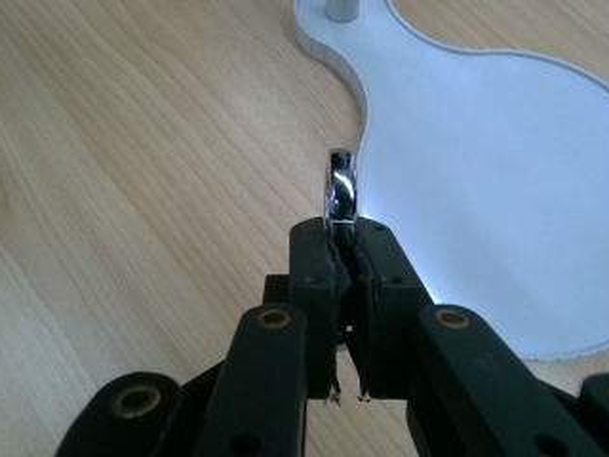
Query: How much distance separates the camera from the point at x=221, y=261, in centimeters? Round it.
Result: 22 centimeters.
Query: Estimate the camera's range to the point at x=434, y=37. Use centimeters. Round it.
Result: 25 centimeters.
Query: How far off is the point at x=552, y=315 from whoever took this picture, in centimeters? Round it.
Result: 20 centimeters.
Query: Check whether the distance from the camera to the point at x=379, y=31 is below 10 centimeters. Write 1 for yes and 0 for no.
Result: 0
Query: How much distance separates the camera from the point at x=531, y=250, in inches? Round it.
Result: 8 inches.
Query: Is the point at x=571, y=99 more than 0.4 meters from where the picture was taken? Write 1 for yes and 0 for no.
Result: 0
